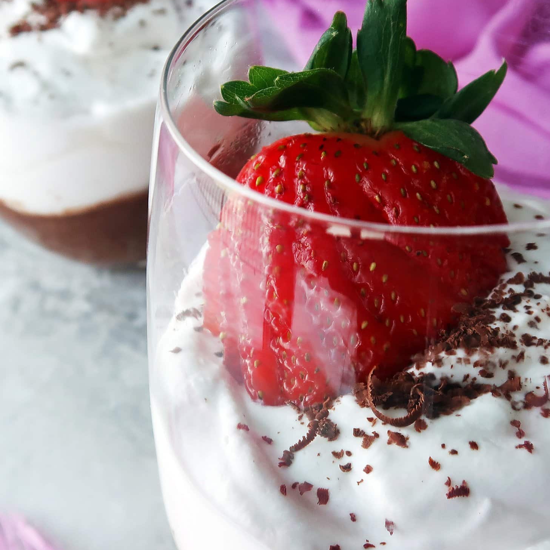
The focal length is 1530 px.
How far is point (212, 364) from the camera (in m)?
0.190
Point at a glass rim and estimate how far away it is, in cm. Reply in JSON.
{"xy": [455, 229], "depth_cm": 16.3}
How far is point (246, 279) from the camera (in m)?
0.180
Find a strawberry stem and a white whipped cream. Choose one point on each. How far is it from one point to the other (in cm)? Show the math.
Strawberry stem: at (375, 88), depth ≈ 19.8 cm
White whipped cream: at (442, 548), depth ≈ 17.5 cm
Gap in the image plane ≈ 5.7 cm
Depth gap = 19.8 − 17.5 = 2.3 cm
Straight-line distance = √(gap in the image plane² + depth gap²) = √(5.7² + 2.3²) = 6.1 cm
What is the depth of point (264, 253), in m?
0.176
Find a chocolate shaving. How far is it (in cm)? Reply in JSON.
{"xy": [393, 421], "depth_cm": 17.9}
